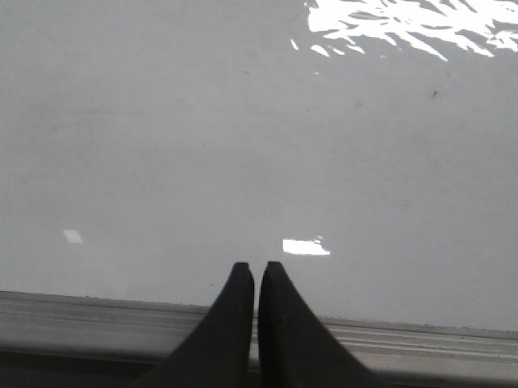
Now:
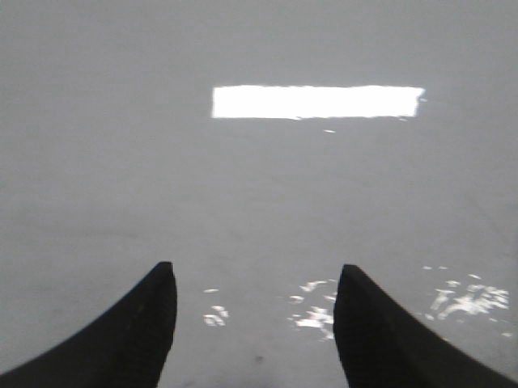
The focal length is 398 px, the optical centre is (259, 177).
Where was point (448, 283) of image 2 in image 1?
out of view
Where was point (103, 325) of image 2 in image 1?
on the gripper
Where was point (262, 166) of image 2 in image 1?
out of view
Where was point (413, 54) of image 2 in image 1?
out of view
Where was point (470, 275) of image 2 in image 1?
out of view
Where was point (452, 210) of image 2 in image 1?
out of view
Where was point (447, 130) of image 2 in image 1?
out of view
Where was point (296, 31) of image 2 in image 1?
out of view
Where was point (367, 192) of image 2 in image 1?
out of view
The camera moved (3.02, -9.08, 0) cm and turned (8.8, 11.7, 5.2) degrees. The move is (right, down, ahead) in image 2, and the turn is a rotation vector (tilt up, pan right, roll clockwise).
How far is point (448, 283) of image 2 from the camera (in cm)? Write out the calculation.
Same point in image 1: out of view, so can't triangulate
Estimated depth ≈ 19.1 cm
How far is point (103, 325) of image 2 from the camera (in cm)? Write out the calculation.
Same point in image 1: it moves with the camera, so can't triangulate
Estimated depth ≈ 7.9 cm
